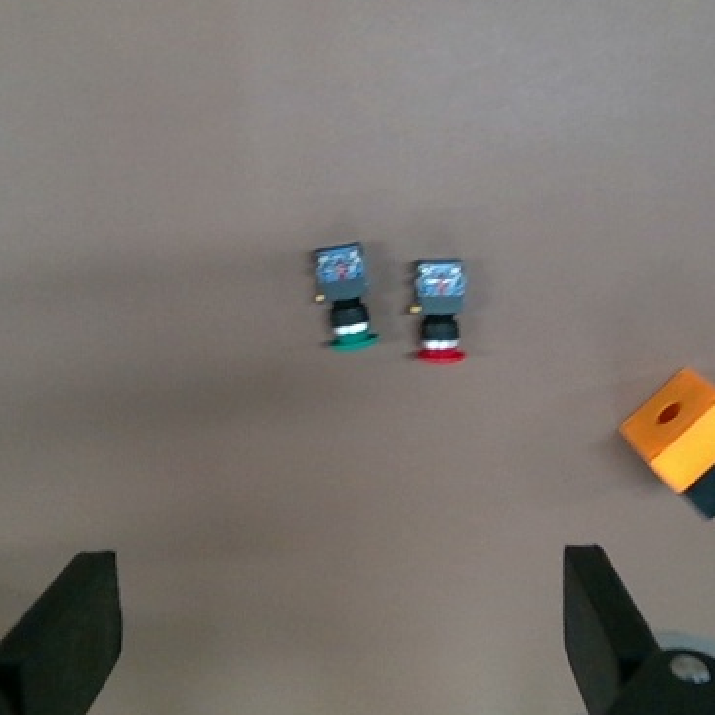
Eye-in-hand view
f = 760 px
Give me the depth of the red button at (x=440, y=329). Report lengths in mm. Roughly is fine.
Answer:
I'd say 568 mm.
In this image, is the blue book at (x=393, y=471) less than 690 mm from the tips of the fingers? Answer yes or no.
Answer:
No blue book in view, so I can't say.
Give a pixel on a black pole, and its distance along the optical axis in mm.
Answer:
I can't see the black pole here.
